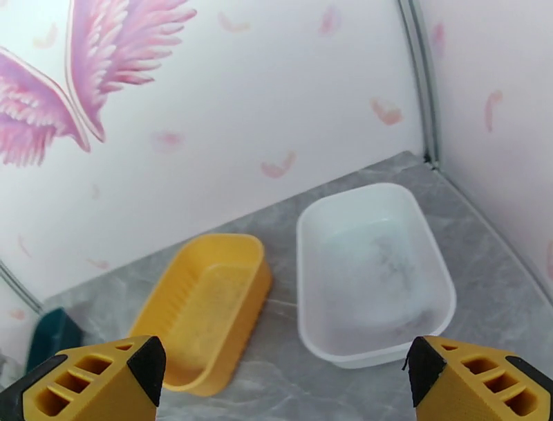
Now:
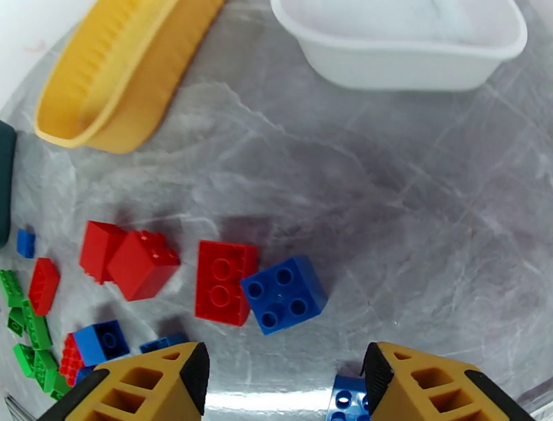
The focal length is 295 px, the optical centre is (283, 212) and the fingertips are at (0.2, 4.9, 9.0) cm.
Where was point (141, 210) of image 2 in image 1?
out of view
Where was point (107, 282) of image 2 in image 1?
out of view
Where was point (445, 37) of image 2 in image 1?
[412, 313]
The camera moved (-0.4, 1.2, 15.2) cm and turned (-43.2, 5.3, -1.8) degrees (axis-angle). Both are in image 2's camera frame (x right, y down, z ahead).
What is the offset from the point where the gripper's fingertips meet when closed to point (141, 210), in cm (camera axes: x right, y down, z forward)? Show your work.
Match in image 1: out of view, so can't triangulate
Depth by eye ≈ 21.3 cm
Right of the camera ≈ -11.3 cm
Down from the camera ≈ -0.2 cm
Offset = (right, down, depth) - fingertips = (-11.3, -0.2, 21.3) - (0.2, 4.9, 9.0) = (-11.5, -5.1, 12.3) cm
If I closed now, would that point be between the fingertips? no
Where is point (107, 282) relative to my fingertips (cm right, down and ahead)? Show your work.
Match in image 1: out of view, so can't triangulate
Depth by eye ≈ 21.5 cm
Right of the camera ≈ -15.4 cm
Down from the camera ≈ 6.1 cm
Offset = (right, down, depth) - fingertips = (-15.4, 6.1, 21.5) - (0.2, 4.9, 9.0) = (-15.6, 1.2, 12.5) cm
If I closed now, would that point be between the fingertips? no
